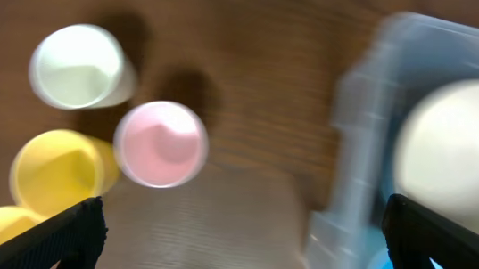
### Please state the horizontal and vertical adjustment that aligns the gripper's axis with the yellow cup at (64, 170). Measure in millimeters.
Left by 186 millimeters, then down by 122 millimeters

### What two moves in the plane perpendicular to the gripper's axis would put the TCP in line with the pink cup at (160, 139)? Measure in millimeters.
Left by 90 millimeters, then down by 106 millimeters

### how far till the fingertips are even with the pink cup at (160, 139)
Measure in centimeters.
Approximately 21.4 centimeters

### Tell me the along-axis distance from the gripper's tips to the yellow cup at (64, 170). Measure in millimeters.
Approximately 176 millimeters

